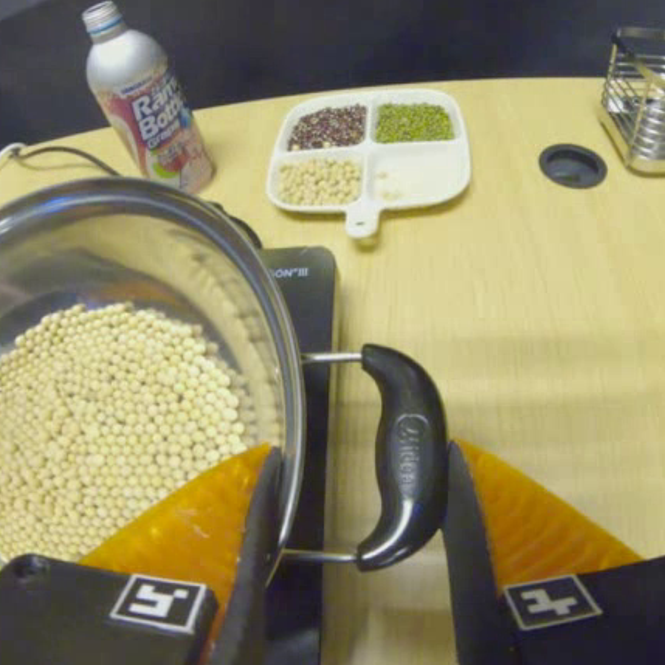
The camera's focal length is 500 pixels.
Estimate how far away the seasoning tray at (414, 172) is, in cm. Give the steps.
Real size: about 16.1 cm
Edge pixels: (267, 170), (468, 157)
Apparent size = sqrt((468 - 267)^2 + (170 - 157)^2) = 201 px
Distance from the camera = focal length * real size / apparent size = 500 * 16.1 / 201 = 40.0 cm
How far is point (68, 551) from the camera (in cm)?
16.2
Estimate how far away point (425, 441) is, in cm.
12.8
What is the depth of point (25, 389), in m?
0.223
